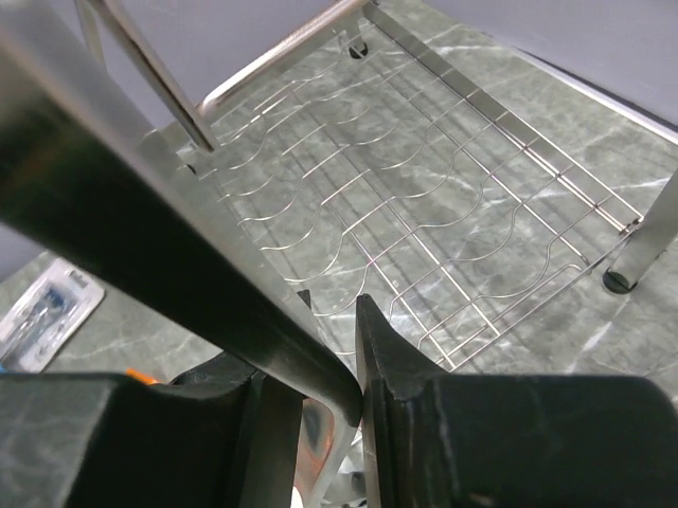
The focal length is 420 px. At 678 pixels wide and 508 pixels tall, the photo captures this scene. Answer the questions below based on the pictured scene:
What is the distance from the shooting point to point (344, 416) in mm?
112

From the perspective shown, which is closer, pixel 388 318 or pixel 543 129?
pixel 388 318

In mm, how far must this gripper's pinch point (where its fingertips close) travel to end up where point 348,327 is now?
231

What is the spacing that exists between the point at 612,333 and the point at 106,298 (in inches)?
19.37

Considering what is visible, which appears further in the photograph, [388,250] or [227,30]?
[227,30]

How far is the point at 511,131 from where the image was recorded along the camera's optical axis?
420 mm

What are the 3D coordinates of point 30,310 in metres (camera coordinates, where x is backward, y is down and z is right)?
(-0.476, 0.068, -0.366)

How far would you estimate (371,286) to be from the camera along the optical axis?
0.386m

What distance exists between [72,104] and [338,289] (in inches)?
13.97

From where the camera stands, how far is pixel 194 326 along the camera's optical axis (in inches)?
2.58

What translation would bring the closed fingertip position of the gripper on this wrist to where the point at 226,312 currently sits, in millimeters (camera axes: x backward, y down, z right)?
(83, -9, -14)

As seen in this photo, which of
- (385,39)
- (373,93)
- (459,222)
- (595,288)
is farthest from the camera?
(385,39)

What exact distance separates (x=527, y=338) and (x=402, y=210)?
0.163 metres

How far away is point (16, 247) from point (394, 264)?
476 millimetres

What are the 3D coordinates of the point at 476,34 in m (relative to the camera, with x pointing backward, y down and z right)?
(-0.489, -0.258, 0.153)

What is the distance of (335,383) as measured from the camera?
97mm

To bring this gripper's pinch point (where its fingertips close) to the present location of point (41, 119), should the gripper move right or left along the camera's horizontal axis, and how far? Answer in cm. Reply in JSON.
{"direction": "left", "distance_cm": 2.5}

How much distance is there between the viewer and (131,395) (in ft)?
0.126

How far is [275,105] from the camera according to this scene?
1.707 feet

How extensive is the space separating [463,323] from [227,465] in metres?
0.314

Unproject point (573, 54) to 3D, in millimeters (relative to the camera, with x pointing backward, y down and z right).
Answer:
(-428, -205, 235)

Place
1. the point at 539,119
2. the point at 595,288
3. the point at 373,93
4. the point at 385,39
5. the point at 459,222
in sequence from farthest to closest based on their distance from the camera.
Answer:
the point at 385,39, the point at 373,93, the point at 539,119, the point at 459,222, the point at 595,288

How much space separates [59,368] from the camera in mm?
432

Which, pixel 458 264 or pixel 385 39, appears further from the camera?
pixel 385 39

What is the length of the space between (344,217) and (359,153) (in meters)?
0.080

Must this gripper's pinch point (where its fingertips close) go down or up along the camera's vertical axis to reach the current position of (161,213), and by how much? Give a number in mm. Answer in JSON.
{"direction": "up", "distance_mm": 23}

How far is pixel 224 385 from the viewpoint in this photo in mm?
70
